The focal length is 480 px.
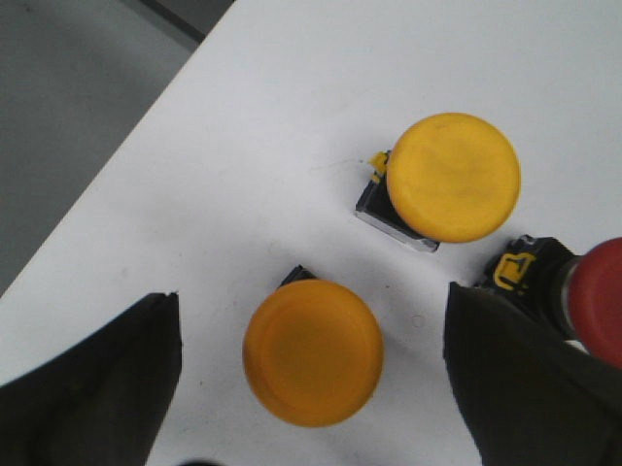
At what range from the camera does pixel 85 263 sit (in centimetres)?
20.6

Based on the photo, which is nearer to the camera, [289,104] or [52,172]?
[289,104]

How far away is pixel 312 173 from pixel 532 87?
0.110 m

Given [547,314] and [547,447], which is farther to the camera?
[547,314]

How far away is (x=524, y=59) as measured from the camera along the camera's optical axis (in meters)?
0.224

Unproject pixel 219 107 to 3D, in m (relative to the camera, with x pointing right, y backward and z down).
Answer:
(-0.042, -0.217, -0.047)

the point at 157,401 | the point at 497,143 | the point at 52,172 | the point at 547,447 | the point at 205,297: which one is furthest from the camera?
the point at 52,172

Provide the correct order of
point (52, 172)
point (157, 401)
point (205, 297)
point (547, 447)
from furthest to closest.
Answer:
point (52, 172)
point (205, 297)
point (157, 401)
point (547, 447)

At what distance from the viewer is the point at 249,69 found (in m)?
0.220

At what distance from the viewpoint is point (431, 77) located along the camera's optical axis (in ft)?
0.727

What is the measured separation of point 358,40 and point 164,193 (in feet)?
0.371

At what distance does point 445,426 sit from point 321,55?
17.2 centimetres

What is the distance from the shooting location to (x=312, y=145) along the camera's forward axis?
21.6cm

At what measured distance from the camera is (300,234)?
0.690 feet

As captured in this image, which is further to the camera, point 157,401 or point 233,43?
point 233,43

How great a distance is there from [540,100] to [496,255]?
0.248 feet

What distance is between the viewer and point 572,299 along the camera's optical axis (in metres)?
0.136

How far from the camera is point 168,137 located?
0.703 ft

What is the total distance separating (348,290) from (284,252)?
0.076 metres

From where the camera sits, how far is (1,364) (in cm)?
20.0

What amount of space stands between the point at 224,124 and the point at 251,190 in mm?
33

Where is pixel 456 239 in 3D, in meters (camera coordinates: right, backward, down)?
(0.042, -0.138, 0.008)

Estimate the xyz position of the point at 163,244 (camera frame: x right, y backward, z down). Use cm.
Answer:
(-6.4, -20.8, 1.4)
